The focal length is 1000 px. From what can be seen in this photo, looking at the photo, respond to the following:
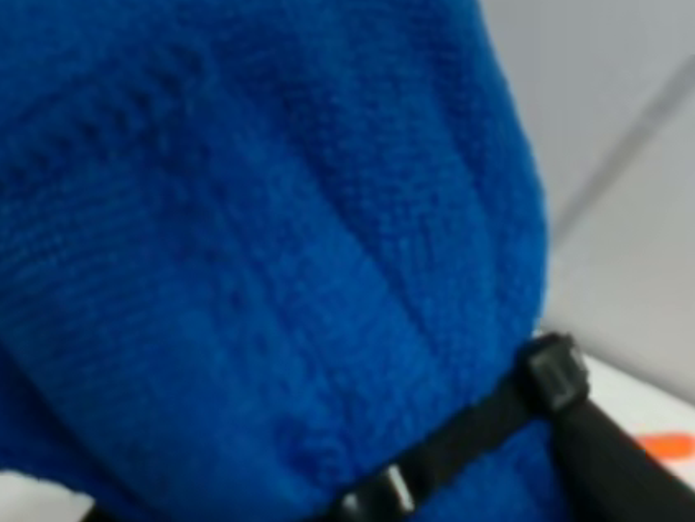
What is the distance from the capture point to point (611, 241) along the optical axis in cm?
56.4

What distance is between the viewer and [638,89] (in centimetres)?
47.3

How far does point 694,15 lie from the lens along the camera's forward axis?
429mm

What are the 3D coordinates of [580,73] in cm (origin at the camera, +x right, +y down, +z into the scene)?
(11.3, -9.1, 48.1)

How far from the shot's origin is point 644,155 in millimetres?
503

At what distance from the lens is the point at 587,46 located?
46.8cm

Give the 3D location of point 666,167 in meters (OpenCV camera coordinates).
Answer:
(0.162, -0.048, 0.504)

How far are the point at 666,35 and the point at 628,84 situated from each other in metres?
0.036

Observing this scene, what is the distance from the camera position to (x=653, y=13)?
437 millimetres

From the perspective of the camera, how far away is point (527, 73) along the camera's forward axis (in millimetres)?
495

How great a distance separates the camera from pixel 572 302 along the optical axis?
619 millimetres

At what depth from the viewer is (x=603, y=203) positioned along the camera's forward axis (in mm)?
542

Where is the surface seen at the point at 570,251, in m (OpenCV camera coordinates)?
(0.131, -0.006, 0.585)
